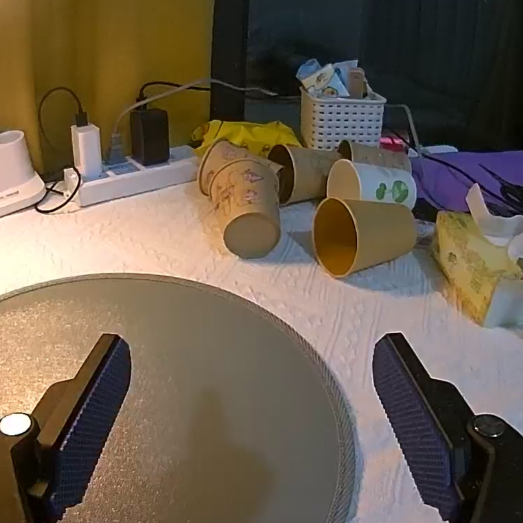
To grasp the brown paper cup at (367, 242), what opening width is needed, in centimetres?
5.7 cm, roughly.
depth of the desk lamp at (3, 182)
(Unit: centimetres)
48.2 cm or so.
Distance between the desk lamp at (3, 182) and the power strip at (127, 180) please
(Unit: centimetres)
It comes to 16.6 cm.
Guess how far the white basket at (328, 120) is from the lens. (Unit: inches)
About 20.9 in.
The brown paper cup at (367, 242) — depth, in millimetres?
It's 348 mm away.
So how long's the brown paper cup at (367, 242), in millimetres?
Approximately 97 mm.
